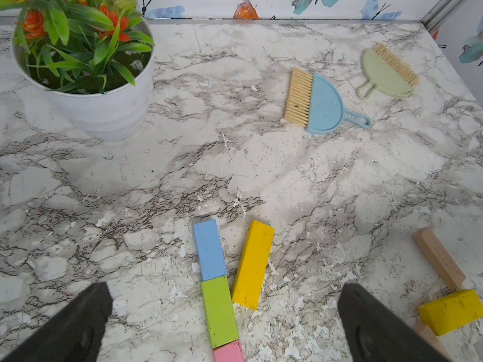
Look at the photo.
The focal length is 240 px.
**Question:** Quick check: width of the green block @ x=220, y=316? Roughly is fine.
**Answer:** 0.03m

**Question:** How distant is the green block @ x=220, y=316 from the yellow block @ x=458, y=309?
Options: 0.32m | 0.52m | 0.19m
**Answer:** 0.32m

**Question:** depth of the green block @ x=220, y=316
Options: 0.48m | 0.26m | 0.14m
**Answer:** 0.26m

